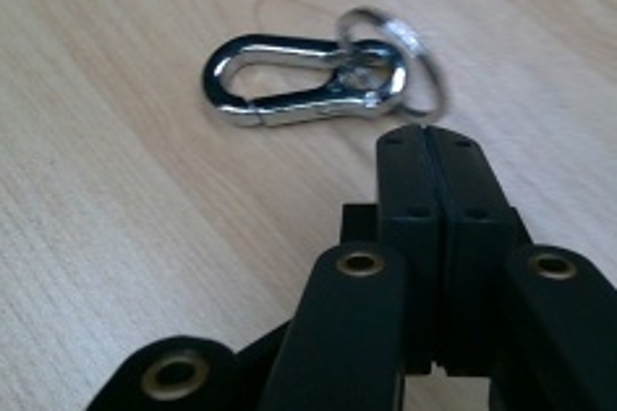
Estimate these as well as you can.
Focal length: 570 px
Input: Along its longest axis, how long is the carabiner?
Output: 5 centimeters
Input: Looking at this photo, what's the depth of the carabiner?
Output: 13 centimeters
